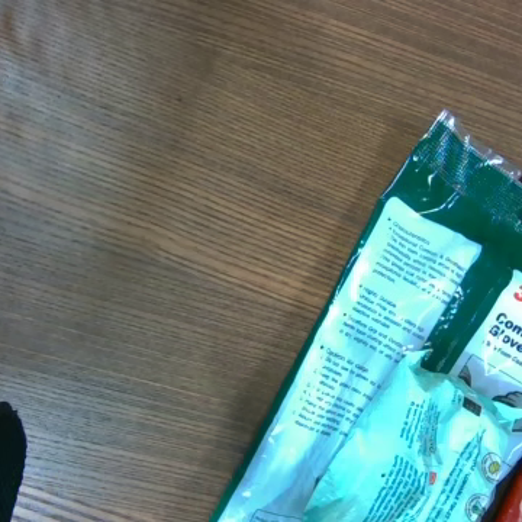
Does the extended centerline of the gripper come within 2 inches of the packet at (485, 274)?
no
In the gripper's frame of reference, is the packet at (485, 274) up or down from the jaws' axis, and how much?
down by 1.3 inches
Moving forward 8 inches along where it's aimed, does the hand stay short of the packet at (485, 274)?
no
